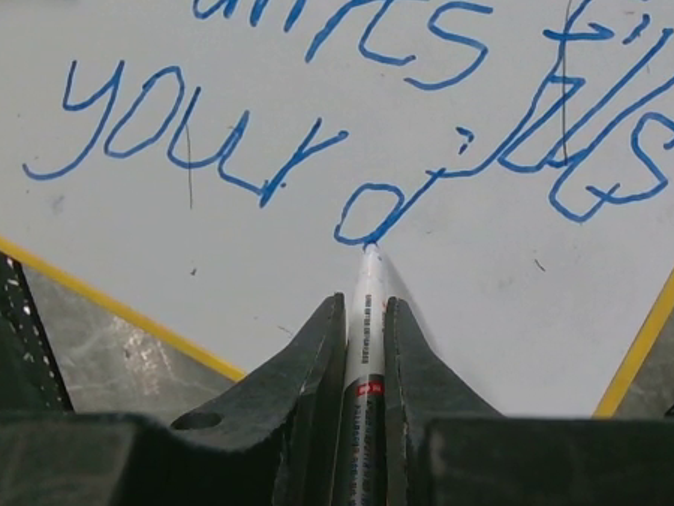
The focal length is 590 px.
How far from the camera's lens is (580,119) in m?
0.190

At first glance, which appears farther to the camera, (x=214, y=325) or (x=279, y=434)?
(x=214, y=325)

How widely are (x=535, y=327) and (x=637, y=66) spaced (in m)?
0.094

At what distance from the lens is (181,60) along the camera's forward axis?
0.233 metres

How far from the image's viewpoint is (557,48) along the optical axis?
18.9 cm

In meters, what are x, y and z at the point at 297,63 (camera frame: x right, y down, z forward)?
(-0.014, -0.070, 0.219)

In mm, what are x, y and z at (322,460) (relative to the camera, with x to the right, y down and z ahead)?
(-2, 33, 96)

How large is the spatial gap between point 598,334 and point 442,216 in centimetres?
6.8

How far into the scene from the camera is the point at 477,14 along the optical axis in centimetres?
19.6

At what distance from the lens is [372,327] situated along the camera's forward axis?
0.137m

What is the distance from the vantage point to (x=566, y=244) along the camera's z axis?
0.196 meters

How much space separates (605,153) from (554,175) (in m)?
0.018

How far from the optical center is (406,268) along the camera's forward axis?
0.704ft

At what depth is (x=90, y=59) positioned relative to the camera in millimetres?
245

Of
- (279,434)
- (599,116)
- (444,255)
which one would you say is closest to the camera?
(279,434)

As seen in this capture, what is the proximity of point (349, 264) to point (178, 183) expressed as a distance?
7.7 centimetres

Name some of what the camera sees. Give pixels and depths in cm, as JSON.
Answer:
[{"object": "marker", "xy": [367, 288], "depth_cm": 16.1}]

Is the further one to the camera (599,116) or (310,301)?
(310,301)
